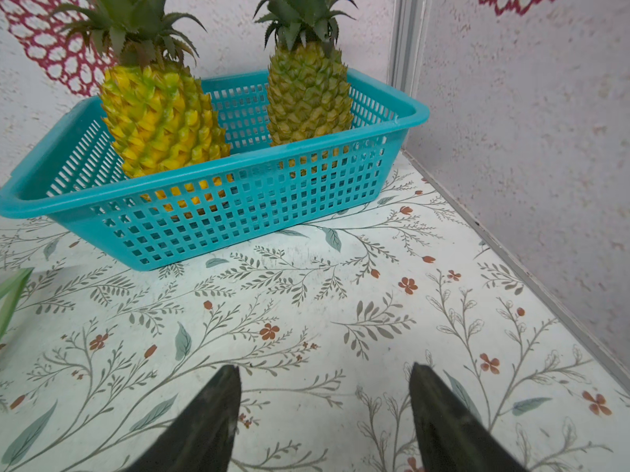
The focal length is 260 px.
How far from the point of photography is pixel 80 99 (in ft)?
1.368

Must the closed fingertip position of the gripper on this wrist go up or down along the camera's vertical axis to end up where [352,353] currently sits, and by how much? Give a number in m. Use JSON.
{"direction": "down", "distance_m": 0.034}

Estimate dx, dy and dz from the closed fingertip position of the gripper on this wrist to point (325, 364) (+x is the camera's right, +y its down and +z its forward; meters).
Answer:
(0.004, 0.040, 0.103)

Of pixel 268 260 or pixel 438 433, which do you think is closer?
pixel 438 433

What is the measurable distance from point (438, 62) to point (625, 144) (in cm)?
26.6

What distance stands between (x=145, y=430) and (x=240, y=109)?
382mm

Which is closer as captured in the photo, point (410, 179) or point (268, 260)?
point (268, 260)

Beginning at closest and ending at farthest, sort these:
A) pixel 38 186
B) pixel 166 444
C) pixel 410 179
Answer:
pixel 166 444 < pixel 38 186 < pixel 410 179

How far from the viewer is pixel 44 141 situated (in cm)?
25.3

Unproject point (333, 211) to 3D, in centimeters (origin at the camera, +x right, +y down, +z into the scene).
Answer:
(2.2, -2.7, 31.1)

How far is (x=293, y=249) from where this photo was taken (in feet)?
0.930

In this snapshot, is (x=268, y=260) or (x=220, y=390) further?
(x=268, y=260)

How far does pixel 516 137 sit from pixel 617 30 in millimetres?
105

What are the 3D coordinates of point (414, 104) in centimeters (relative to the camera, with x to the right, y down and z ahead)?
(10.2, -12.6, 26.3)

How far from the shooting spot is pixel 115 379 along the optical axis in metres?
0.203

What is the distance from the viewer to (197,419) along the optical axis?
0.071 metres

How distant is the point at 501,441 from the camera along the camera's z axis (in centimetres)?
15.8

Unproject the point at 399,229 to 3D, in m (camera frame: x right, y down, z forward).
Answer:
(0.096, -0.007, 0.293)

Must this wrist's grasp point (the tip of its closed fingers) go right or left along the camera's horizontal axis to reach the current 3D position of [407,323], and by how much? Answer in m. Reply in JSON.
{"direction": "right", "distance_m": 0.072}

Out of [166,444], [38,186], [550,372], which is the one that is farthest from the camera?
[38,186]

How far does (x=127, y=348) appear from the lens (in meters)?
0.220

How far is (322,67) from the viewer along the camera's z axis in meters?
0.284

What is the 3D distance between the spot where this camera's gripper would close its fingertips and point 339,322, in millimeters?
128

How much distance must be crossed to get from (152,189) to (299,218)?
0.145 meters

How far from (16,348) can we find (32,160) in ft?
0.475

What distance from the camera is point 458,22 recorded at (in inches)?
13.12

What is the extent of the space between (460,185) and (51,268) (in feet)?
1.686
